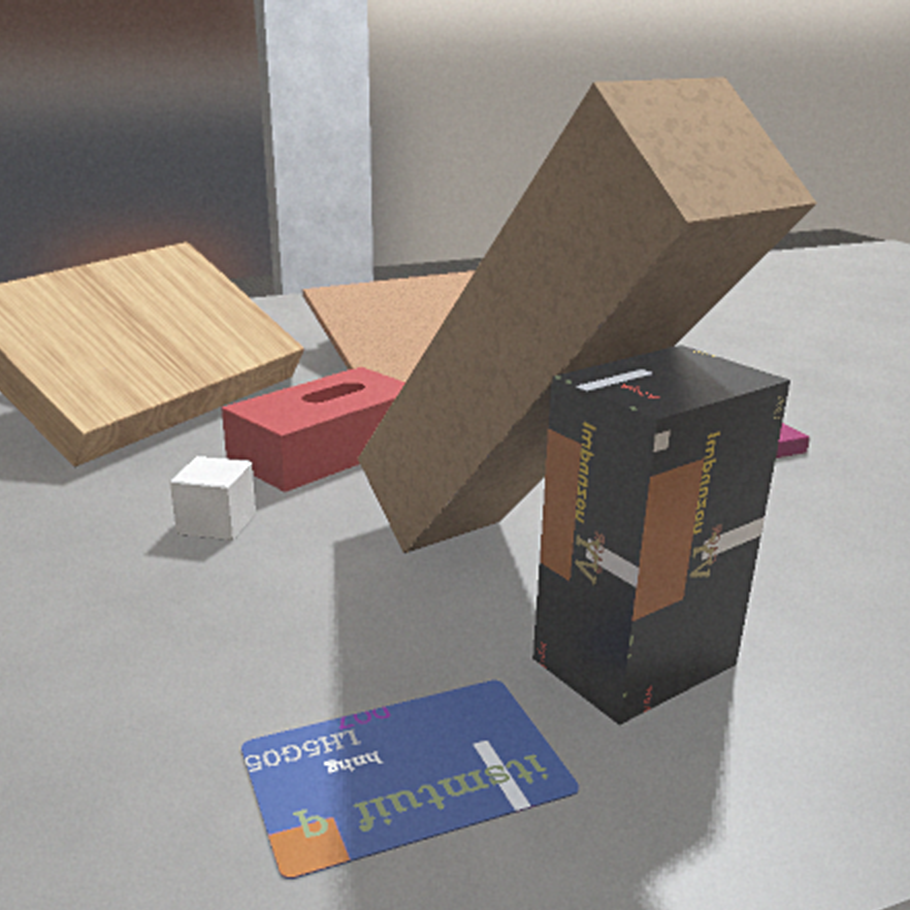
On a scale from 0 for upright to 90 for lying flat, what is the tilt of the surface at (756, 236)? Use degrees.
40°

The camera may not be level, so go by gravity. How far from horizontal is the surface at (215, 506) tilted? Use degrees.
90°

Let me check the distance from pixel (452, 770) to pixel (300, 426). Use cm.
20.5 cm

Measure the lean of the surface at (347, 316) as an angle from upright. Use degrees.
74°

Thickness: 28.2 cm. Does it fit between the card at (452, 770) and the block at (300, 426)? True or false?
false

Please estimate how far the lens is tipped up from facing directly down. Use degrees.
66°

